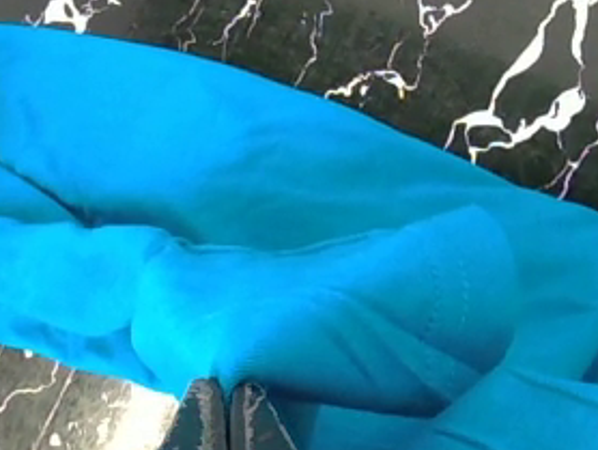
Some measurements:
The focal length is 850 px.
depth reading for the point at (127, 110) (m): 0.42
larger camera distance the point at (9, 227) or the point at (379, 367): point at (9, 227)
nearer the camera, the point at (87, 356) or the point at (347, 360): point at (347, 360)
the point at (508, 117)–the point at (379, 367) distance (m): 0.23
